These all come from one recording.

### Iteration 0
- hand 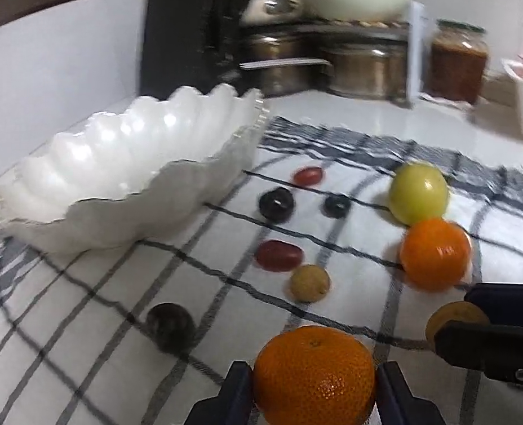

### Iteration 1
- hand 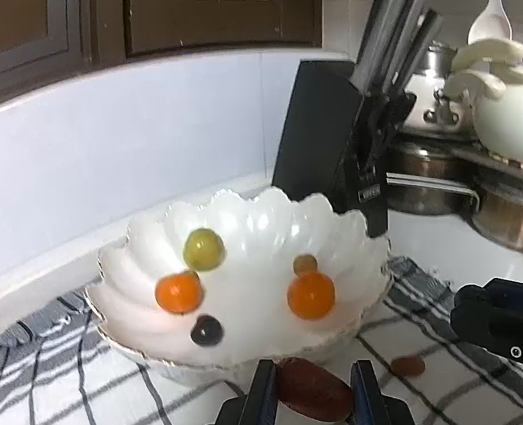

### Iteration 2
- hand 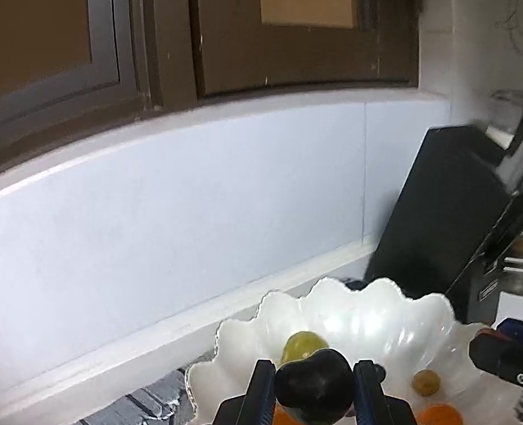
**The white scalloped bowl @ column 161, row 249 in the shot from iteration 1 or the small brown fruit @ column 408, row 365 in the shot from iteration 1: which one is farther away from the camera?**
The white scalloped bowl

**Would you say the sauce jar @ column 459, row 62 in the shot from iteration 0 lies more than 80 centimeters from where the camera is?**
Nope

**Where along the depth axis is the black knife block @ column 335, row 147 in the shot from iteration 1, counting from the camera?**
38.2 centimeters

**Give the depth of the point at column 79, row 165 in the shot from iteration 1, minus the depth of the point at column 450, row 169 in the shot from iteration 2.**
9.6 centimeters

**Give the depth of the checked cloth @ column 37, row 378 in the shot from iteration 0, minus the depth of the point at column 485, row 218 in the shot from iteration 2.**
-8.2 centimeters

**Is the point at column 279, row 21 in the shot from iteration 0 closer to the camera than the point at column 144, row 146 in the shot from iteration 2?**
Nope

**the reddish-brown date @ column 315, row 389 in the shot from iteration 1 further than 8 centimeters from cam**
Yep

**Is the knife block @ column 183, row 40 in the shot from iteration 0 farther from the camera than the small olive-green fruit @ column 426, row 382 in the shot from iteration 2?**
Yep

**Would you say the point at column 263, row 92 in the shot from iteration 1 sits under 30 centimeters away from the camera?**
Nope

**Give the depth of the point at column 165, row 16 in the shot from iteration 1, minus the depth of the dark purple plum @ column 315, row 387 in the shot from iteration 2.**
33.1 centimeters

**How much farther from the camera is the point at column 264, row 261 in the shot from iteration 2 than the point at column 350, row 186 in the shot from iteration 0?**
9.3 centimeters

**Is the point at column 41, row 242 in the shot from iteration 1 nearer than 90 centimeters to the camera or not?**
Yep

